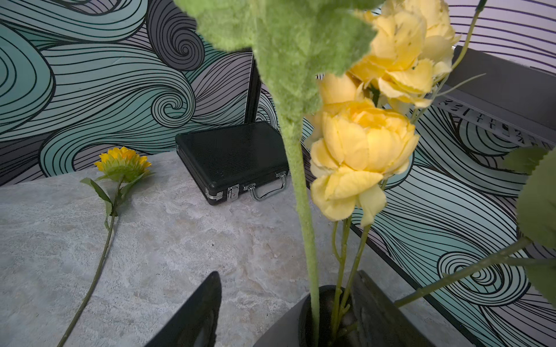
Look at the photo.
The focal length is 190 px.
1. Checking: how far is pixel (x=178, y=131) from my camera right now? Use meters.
That's 0.605 m.
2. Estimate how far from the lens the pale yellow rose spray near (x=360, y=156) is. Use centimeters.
The pale yellow rose spray near (x=360, y=156) sits about 9.7 cm away.
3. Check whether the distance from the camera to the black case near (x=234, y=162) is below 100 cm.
Yes.
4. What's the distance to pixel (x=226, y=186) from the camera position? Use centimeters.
44.6 cm, roughly.
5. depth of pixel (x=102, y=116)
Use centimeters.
Approximately 46.1 cm.
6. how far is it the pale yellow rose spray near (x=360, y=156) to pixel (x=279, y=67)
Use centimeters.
I get 5.6 cm.
